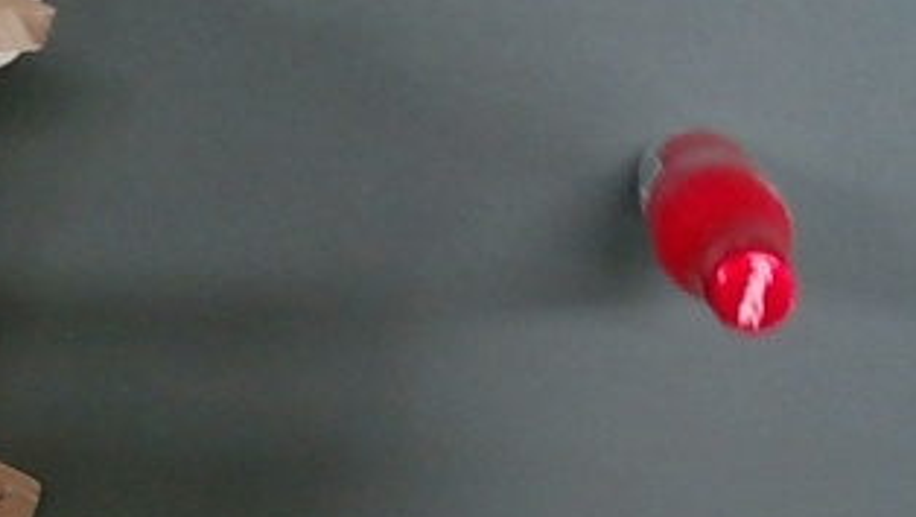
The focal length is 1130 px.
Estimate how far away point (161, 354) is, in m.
0.579
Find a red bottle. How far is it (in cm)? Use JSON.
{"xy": [722, 229], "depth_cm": 38.6}
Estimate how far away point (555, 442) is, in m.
0.585
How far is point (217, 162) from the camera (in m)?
0.543
